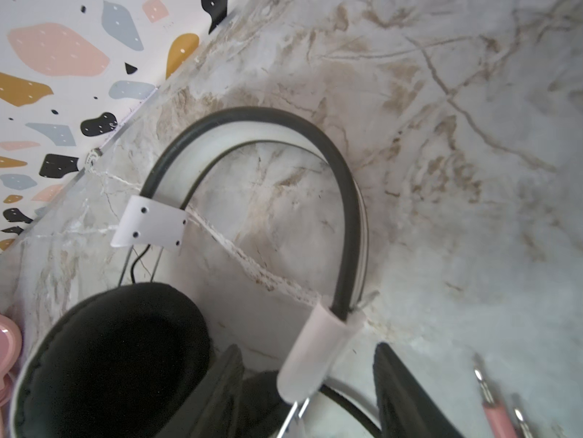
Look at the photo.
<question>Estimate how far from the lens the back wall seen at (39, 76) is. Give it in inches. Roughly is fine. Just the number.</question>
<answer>10</answer>
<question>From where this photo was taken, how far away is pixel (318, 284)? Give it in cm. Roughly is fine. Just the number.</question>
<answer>16</answer>
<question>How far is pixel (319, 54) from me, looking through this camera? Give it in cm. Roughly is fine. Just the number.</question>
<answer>16</answer>
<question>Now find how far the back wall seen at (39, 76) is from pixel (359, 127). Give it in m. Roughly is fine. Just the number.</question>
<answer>0.30</answer>
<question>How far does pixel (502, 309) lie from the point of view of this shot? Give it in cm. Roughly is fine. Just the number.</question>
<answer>11</answer>
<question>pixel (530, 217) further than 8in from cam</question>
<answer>No.</answer>
